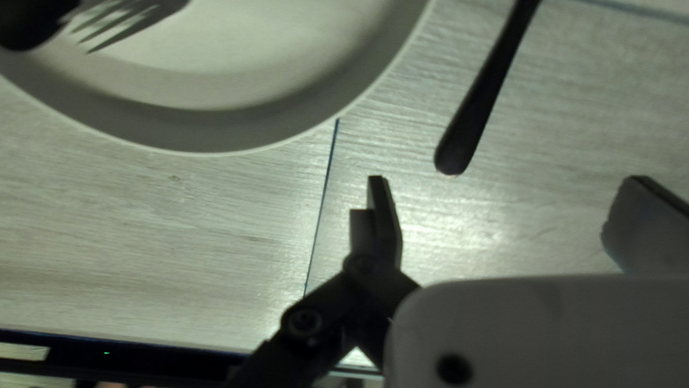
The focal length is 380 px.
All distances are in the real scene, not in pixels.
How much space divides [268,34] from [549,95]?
0.16 metres

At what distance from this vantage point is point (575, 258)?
0.957 ft

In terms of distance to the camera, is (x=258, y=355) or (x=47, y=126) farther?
(x=47, y=126)

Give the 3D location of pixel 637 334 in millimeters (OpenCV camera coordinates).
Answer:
(55, 26, 70)

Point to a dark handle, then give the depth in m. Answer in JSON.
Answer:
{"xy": [484, 93], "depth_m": 0.219}

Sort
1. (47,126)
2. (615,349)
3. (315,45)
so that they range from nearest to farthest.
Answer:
(615,349), (315,45), (47,126)

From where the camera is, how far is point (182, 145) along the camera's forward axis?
213 millimetres

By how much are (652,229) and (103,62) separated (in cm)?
25.4

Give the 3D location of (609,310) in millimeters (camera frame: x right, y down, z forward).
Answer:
(53, 23, 75)

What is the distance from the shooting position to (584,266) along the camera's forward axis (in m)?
0.30

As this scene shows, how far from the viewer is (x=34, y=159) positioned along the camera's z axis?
0.24m

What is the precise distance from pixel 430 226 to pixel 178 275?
0.19m

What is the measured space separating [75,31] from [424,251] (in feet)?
0.82

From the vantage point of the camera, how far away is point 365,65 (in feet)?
0.64

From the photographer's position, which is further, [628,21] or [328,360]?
[628,21]

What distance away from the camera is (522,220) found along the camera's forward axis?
10.70 inches

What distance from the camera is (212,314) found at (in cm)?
31.8

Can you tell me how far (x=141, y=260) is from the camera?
0.935 feet
